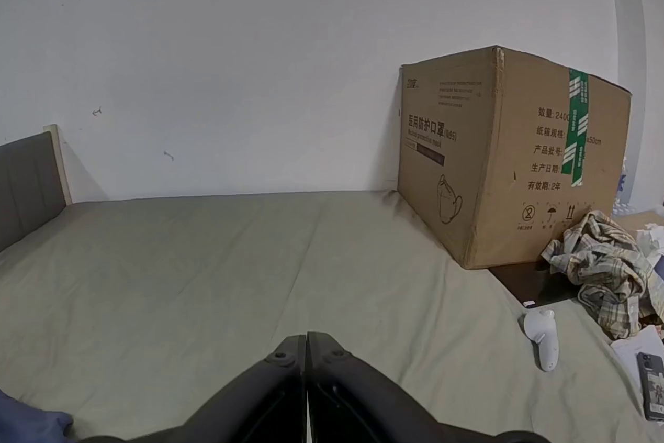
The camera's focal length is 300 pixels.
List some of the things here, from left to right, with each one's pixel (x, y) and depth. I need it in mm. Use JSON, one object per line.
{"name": "large cardboard box", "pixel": [503, 151], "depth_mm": 528}
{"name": "white handheld controller", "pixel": [540, 327], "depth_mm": 395}

